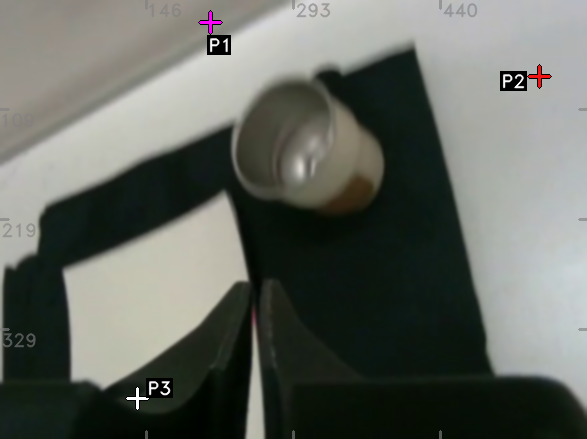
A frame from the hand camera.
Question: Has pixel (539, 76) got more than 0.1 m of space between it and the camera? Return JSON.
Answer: {"value": true}

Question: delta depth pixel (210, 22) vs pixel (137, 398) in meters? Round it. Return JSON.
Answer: {"value_m": 0.44}

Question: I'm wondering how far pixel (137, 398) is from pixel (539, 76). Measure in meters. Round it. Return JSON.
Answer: {"value_m": 0.34}

